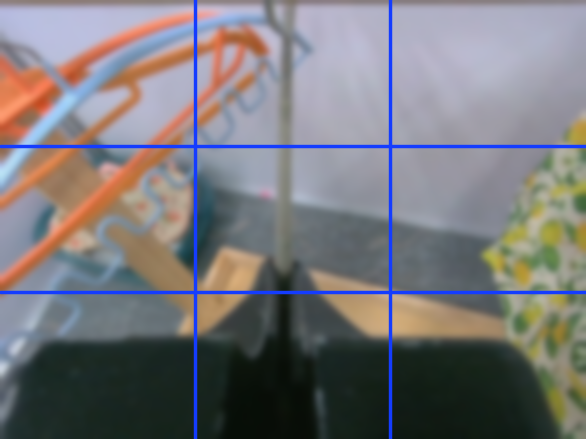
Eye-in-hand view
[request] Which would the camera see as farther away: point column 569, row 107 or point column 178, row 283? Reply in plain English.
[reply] Point column 178, row 283 is further away.
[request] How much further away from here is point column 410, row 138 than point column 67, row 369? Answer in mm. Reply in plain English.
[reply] Something like 485 millimetres.
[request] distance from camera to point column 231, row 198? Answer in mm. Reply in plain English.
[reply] Roughly 786 millimetres.
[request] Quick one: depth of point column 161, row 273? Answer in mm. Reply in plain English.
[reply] Roughly 461 millimetres.
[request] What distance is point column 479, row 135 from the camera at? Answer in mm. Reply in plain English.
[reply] 473 millimetres or so.
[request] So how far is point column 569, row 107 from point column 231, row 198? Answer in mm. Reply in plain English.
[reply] ~595 millimetres
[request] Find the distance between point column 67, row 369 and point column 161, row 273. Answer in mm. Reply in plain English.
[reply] Close to 456 millimetres.
